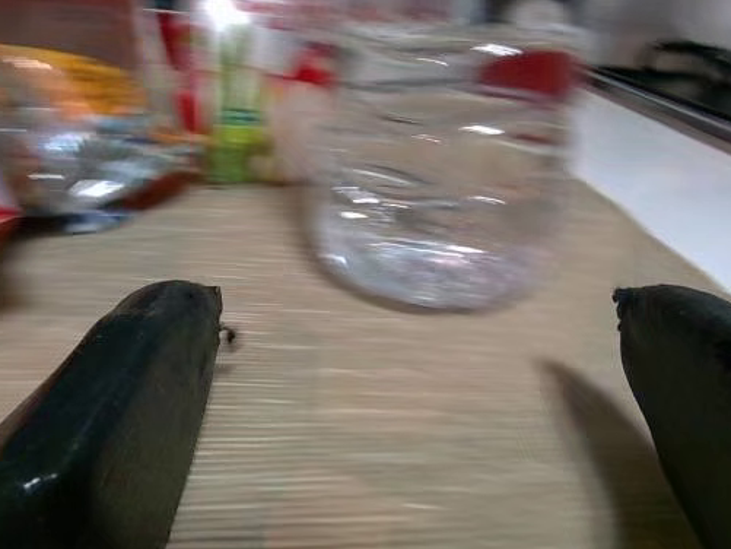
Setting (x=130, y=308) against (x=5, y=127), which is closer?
(x=130, y=308)

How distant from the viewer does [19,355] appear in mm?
113

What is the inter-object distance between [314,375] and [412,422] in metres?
0.02

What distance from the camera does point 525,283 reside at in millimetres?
146

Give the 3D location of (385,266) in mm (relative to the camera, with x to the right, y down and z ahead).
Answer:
(5, -2, 140)

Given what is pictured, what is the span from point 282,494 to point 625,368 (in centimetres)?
5.9

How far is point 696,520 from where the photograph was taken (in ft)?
0.25

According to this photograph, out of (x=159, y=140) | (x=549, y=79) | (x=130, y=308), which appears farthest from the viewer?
(x=159, y=140)

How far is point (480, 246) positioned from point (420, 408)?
0.04 metres

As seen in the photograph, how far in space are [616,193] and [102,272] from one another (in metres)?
0.19

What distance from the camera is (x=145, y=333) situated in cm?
7.3

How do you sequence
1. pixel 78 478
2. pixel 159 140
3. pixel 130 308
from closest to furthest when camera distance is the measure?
1. pixel 78 478
2. pixel 130 308
3. pixel 159 140

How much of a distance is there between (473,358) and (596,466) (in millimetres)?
34

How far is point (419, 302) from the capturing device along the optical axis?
14.0 centimetres

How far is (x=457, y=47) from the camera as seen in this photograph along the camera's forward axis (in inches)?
4.79

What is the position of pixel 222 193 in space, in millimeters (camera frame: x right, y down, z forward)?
(-50, -29, 207)

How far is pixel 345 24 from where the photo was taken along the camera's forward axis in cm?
13.5

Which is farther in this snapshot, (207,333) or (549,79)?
(549,79)

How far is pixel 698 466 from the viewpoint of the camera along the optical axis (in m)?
0.08

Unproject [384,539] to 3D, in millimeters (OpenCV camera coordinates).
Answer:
(3, 38, 86)

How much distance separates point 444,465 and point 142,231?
4.54 inches

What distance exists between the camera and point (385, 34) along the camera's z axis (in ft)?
0.42

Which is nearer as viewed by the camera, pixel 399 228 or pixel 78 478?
pixel 78 478
